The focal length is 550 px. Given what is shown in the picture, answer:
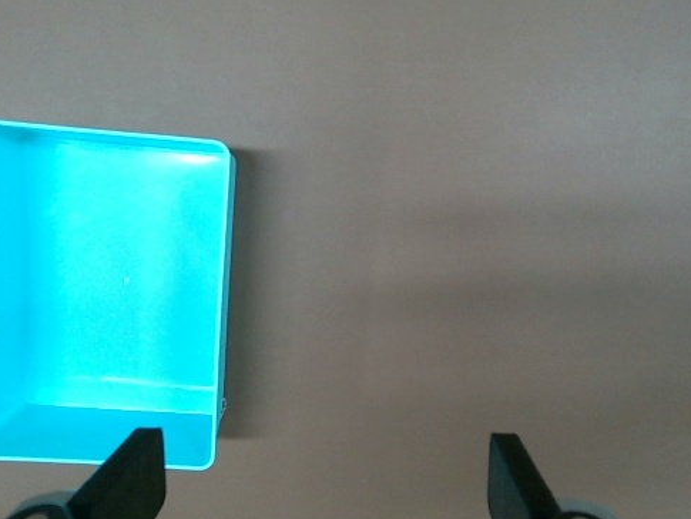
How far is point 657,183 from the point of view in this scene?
62.2cm

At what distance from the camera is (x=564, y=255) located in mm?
632

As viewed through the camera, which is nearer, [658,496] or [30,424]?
[30,424]

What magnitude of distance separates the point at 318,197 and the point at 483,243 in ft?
0.637

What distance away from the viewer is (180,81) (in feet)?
1.900

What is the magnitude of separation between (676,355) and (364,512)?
428 millimetres

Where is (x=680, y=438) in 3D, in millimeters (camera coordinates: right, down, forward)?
(423, 226, 681)

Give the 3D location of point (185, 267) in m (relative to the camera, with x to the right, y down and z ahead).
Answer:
(-0.176, 0.008, 0.615)

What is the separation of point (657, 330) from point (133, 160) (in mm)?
636

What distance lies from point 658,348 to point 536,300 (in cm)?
17.1

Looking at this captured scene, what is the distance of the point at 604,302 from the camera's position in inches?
25.37

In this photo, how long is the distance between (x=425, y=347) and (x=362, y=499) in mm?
206

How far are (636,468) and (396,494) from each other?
1.005 feet

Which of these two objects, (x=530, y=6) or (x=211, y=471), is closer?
(x=530, y=6)

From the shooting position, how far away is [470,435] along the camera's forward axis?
666mm

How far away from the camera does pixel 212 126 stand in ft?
1.931

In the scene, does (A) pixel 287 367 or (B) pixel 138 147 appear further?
(A) pixel 287 367

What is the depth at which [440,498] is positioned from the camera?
0.679 metres

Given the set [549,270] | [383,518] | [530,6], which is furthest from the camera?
[383,518]

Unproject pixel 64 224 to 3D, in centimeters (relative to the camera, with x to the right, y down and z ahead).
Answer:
(-30.2, -3.8, 60.0)

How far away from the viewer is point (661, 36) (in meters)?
0.593

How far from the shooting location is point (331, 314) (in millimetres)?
631

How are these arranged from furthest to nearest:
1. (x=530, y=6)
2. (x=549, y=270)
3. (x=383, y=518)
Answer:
(x=383, y=518), (x=549, y=270), (x=530, y=6)
